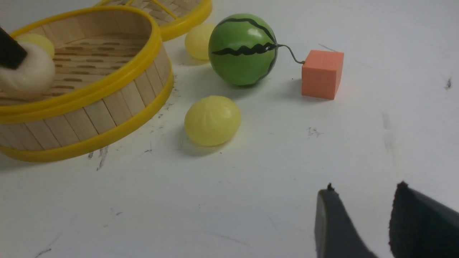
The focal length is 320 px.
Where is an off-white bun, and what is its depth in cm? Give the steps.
Position in the image: (26, 81)
Endpoints: (10, 96), (45, 51)
Size in pixels = sqrt((45 - 10)**2 + (96 - 51)**2) = 57 px
Real size ~ 5.9 cm
Depth = focal length * real size / size in pixels = 320 * 5.9 / 57 = 33.1 cm
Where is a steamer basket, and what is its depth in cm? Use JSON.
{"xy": [109, 93], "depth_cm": 30.9}
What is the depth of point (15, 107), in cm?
29.2
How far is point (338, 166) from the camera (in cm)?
27.5
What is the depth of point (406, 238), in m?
0.098
